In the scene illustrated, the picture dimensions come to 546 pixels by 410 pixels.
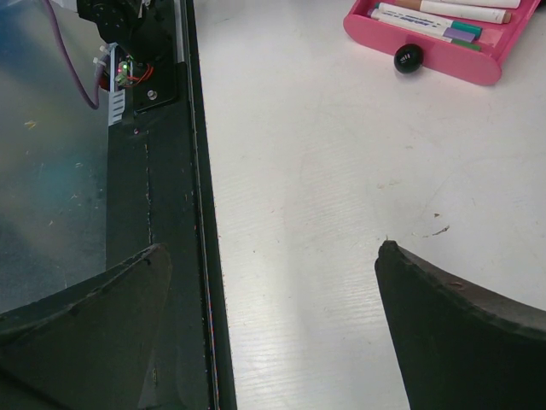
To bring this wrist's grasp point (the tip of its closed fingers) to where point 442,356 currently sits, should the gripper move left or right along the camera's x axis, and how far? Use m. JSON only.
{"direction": "right", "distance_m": 0.042}

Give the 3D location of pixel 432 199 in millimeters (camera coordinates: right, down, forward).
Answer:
(160, -6, 365)

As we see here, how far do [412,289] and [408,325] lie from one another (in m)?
0.01

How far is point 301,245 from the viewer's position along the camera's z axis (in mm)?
392

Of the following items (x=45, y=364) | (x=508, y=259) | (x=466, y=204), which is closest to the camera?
(x=45, y=364)

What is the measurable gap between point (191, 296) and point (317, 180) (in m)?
0.19

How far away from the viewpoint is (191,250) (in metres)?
0.43

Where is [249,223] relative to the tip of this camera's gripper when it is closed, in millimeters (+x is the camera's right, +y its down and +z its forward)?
(-27, 2, 269)

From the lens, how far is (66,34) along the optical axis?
2.071 ft

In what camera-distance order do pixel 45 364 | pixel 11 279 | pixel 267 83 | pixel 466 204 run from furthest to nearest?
pixel 11 279 → pixel 267 83 → pixel 466 204 → pixel 45 364

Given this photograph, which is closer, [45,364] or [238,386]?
[45,364]

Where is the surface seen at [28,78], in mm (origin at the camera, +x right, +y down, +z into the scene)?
(-416, -216, 627)

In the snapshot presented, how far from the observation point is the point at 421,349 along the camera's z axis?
10.3 cm

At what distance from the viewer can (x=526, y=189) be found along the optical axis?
1.123 ft

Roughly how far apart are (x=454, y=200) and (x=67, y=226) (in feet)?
1.58

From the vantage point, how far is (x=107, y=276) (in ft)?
0.34

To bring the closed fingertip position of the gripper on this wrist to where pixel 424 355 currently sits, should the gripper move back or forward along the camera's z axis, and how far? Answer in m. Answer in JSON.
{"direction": "back", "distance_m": 0.048}

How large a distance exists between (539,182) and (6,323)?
1.338ft

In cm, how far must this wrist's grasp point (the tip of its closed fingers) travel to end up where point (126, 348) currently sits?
6.5

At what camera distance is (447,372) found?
0.289ft

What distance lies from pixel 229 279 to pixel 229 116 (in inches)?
8.12

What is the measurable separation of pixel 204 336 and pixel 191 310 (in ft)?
0.10

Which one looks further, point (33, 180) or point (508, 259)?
point (33, 180)

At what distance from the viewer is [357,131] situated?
0.41m

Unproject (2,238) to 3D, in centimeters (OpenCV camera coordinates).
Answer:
(-39.4, 4.9, 53.4)

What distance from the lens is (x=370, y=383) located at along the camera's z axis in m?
0.33
